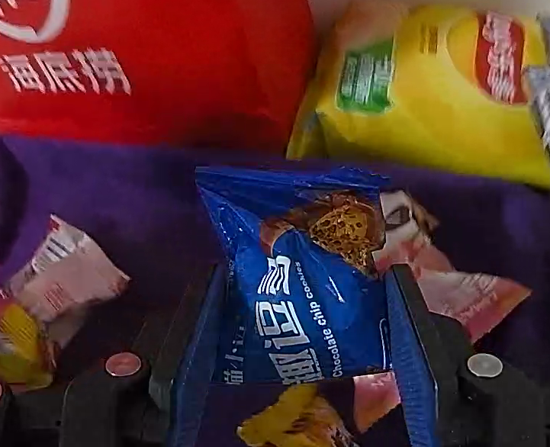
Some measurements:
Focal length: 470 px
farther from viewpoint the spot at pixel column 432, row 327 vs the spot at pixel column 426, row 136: The spot at pixel column 426, row 136.
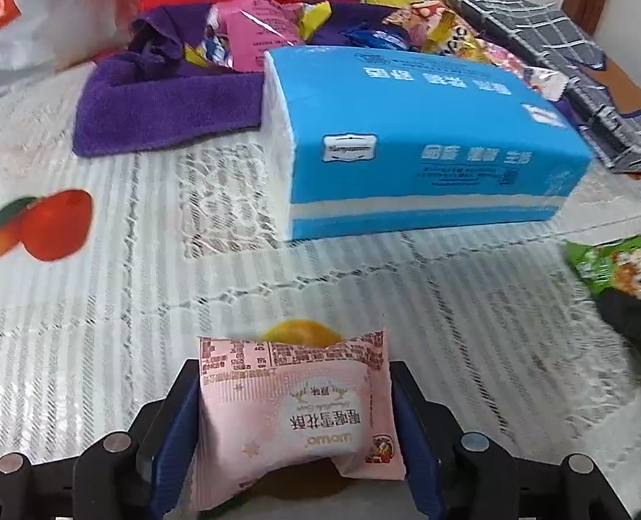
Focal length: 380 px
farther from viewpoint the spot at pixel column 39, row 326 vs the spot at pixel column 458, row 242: The spot at pixel column 458, row 242.
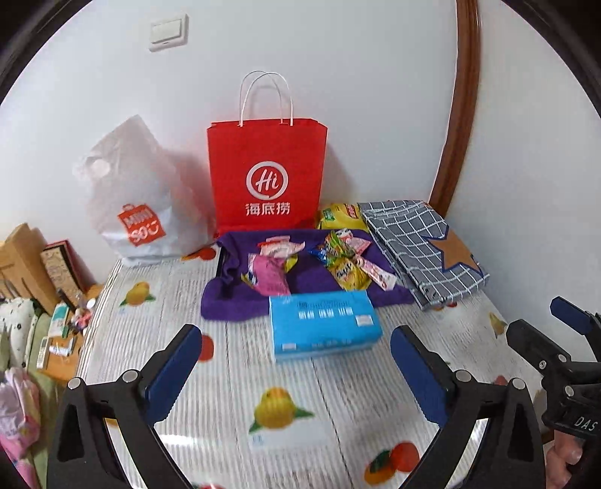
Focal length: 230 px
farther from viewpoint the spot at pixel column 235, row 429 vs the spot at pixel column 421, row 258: The spot at pixel column 421, row 258.
